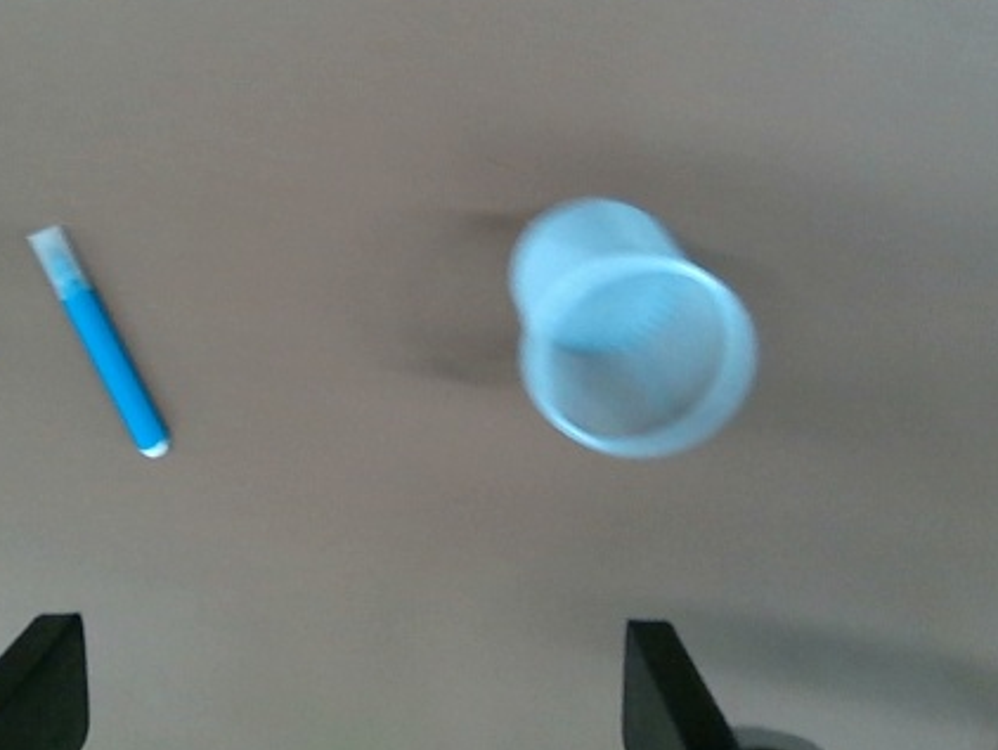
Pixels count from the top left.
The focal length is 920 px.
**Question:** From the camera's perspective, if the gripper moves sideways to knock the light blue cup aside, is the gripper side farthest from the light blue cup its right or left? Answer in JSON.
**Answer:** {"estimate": "left"}

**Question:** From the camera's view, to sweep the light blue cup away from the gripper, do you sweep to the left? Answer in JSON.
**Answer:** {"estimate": "no"}

